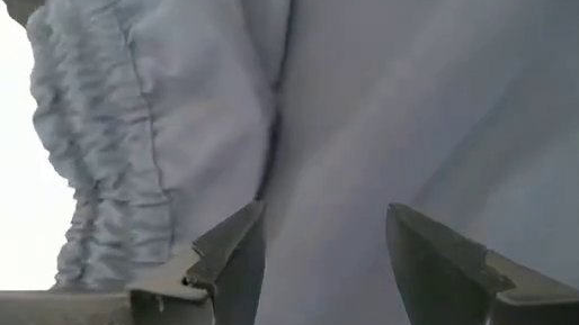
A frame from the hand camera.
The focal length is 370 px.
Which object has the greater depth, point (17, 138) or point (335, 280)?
point (17, 138)

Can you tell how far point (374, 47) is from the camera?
16.4 cm

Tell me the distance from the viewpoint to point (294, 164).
17.6 cm

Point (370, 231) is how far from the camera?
16.3 cm

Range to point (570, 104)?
14.2 cm

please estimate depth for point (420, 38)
15.6 cm

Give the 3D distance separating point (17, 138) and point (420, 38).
24.4 cm

